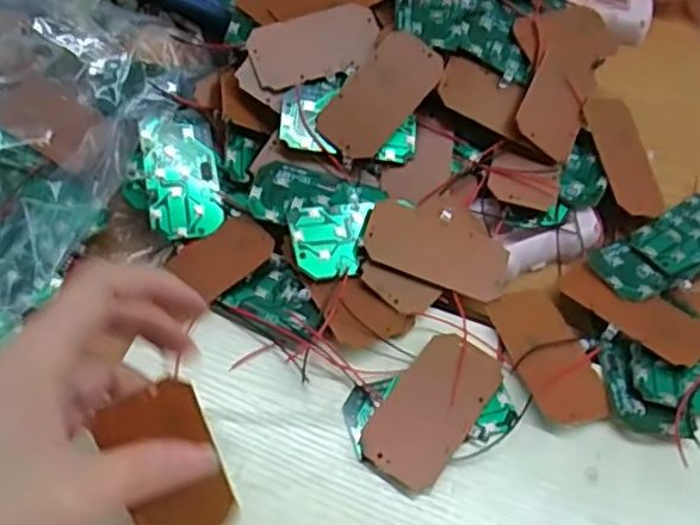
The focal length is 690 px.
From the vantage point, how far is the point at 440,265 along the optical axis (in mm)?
350

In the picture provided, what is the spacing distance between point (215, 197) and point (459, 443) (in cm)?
18.0

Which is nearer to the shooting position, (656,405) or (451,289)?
(656,405)

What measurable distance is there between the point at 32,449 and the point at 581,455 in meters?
0.220

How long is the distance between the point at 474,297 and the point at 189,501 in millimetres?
163

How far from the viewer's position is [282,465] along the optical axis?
0.965 ft

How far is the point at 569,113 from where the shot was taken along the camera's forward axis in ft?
1.286

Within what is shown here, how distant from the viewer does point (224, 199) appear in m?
0.374

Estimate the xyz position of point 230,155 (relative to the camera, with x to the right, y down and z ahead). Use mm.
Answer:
(-65, -58, 377)

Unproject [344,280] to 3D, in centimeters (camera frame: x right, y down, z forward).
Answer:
(-0.3, 0.9, 33.8)

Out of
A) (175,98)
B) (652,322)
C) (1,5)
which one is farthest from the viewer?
(1,5)

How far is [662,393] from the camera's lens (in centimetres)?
31.2

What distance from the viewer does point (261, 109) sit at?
1.242 feet

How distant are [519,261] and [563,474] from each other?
4.55 inches

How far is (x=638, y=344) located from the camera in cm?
33.2

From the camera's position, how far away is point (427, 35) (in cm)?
38.4

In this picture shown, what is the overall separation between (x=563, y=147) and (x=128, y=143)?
0.236 m

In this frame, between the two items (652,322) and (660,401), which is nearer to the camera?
(660,401)

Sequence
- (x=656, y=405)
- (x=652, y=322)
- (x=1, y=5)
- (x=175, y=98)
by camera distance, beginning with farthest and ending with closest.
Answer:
1. (x=1, y=5)
2. (x=175, y=98)
3. (x=652, y=322)
4. (x=656, y=405)

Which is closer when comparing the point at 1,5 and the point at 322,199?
the point at 322,199

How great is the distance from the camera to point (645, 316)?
0.345 m

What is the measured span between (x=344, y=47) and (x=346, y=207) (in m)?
0.097

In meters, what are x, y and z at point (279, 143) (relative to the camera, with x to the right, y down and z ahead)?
(-0.038, -0.065, 0.377)
